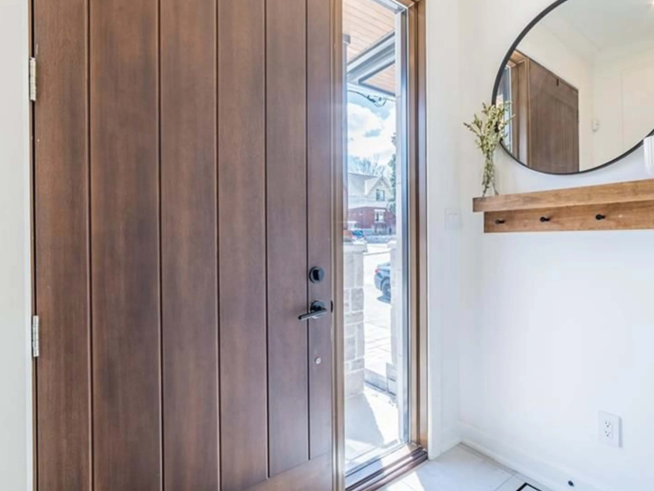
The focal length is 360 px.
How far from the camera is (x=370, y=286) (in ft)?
6.08

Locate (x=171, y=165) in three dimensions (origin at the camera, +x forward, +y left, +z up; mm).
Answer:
(1226, 481, 255)

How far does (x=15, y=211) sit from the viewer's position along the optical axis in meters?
1.01

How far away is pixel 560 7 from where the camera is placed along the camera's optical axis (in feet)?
4.97

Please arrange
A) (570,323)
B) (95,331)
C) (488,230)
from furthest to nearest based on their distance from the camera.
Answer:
(488,230) > (570,323) > (95,331)

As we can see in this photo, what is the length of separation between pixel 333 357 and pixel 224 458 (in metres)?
0.53

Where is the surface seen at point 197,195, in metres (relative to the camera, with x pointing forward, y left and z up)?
(1.27, 0.42, 0.17)

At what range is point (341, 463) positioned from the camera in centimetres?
160

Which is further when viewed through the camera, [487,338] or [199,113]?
[487,338]

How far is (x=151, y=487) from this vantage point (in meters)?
1.23

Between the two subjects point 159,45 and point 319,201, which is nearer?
point 159,45

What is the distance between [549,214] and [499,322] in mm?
614

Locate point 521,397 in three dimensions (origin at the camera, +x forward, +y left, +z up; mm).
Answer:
(1717, -979, -759)

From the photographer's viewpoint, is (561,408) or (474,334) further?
(474,334)

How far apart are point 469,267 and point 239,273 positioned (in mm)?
1258

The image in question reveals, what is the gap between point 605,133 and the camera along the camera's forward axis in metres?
1.37

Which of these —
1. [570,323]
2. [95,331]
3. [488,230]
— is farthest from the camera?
[488,230]

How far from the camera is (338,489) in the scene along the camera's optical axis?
1.59 m

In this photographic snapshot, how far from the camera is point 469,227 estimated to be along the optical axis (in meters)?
1.95

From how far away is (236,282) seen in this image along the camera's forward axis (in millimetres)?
1349

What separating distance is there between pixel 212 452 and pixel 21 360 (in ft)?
2.10

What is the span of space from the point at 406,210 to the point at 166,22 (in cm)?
126

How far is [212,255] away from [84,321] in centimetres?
38
